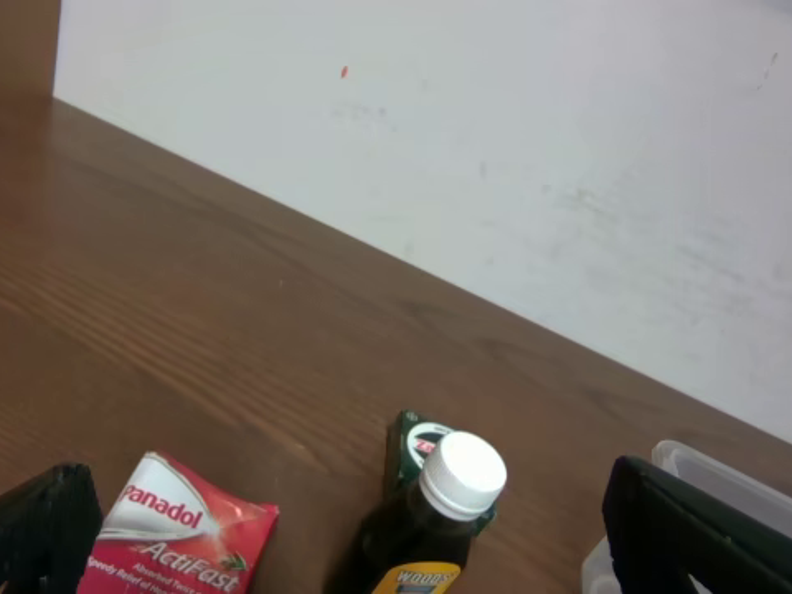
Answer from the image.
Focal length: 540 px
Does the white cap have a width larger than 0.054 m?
No
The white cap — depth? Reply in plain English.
That's 0.204 m.
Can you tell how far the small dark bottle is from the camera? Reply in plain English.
Roughly 0.217 m from the viewpoint.
